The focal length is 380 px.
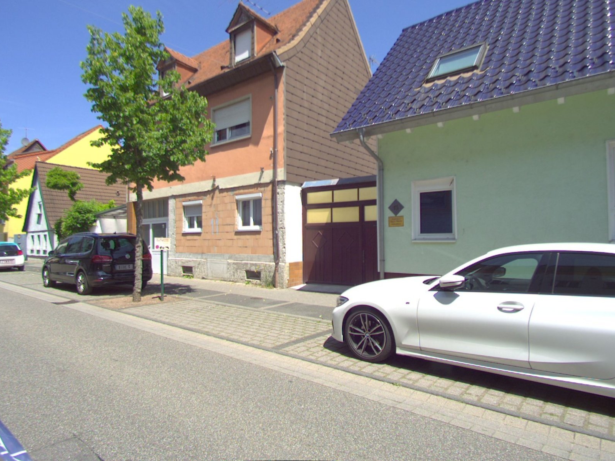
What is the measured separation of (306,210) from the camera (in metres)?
12.4

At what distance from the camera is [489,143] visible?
8243 millimetres

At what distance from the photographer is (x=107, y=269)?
10.2 meters

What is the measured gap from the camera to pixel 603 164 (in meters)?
7.10

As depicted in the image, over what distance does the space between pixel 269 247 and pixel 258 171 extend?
97.0 inches

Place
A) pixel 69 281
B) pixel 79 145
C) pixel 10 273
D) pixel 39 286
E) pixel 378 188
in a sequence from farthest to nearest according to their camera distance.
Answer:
pixel 79 145 > pixel 10 273 > pixel 39 286 > pixel 69 281 > pixel 378 188

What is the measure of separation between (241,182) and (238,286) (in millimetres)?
3417

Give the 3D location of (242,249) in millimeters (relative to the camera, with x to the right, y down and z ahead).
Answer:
(-2212, 610, 12891)

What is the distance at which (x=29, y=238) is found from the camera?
90.2 feet

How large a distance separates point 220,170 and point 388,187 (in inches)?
258

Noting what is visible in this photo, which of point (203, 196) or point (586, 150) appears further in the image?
point (203, 196)

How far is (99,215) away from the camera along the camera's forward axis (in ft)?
65.3

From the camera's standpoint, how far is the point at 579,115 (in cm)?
738

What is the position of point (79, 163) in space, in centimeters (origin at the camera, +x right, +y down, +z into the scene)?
(-2089, -600, 3424)

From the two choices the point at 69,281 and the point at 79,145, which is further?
the point at 79,145

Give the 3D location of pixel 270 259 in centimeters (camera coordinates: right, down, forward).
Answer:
(-119, 89, 1208)

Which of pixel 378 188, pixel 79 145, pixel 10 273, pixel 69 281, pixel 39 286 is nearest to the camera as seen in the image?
pixel 378 188

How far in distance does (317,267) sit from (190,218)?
6.19 meters

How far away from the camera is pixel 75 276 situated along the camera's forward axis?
10573mm

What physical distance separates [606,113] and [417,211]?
3866 mm

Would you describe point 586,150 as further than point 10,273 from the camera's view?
No

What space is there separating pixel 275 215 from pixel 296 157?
6.48 ft

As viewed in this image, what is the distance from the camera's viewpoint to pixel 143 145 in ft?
28.3
